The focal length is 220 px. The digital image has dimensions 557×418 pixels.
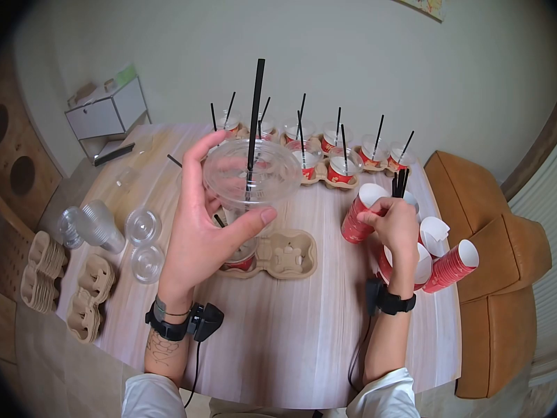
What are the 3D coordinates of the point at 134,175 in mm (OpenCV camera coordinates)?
(-468, -111, 577)

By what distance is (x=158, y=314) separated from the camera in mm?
203

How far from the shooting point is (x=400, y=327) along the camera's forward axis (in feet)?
0.887

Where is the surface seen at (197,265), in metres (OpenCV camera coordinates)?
(-0.074, 0.051, 0.180)

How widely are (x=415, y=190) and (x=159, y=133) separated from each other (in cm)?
96.4

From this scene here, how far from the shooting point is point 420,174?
65.5 cm

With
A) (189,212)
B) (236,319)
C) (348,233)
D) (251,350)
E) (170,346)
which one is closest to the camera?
(189,212)

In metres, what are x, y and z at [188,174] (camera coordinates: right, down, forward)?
(-0.086, -0.033, 0.191)

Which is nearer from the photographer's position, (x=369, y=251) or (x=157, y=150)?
(x=369, y=251)

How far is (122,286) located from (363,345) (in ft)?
1.788

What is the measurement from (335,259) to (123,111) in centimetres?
180.9

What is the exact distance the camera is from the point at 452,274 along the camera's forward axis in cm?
33.1

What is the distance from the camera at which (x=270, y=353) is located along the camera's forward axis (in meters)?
0.343

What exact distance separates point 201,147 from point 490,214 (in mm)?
1659

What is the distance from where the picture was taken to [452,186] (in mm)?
1270

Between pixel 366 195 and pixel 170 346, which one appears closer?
pixel 170 346

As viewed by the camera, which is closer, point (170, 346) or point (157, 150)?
point (170, 346)

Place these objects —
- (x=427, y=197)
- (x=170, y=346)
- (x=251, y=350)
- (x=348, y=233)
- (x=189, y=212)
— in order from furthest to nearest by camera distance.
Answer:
(x=427, y=197) > (x=348, y=233) > (x=251, y=350) > (x=170, y=346) > (x=189, y=212)

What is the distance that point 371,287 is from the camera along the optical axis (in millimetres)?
348

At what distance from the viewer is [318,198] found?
1.841 feet

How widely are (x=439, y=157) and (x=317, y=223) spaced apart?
1661mm

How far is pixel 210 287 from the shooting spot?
1.366ft

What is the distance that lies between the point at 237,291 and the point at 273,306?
3.17 inches
